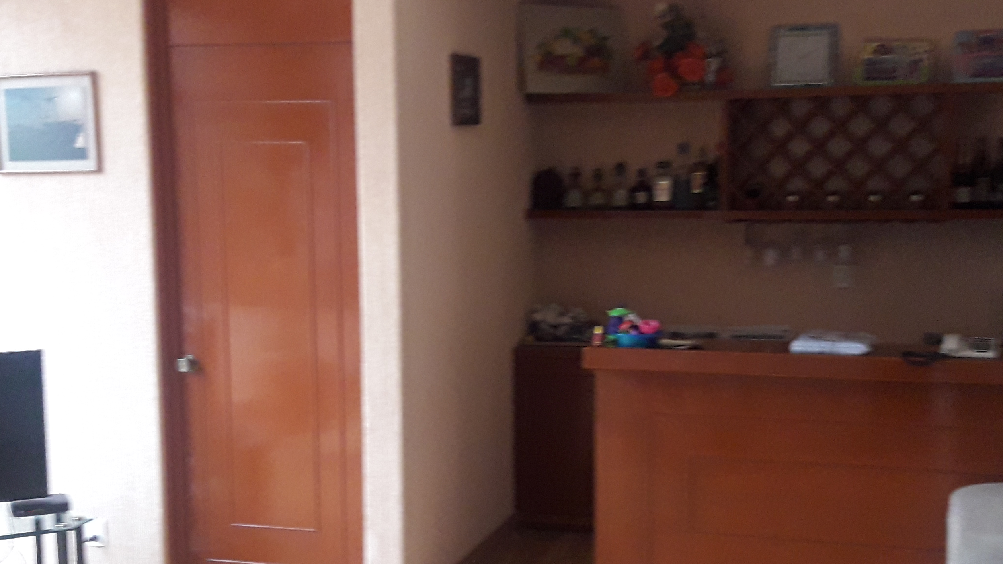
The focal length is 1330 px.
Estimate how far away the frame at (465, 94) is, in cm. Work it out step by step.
Endpoints: (465, 54), (466, 125)
Physical span ≈ 28.0 cm
Span in the image = √((466 − 465)² + (125 − 54)²) = 71 px
Distance from the camera = focal length × physical span / span in the image = 1330 × 28.0 / 71 = 524.5 cm
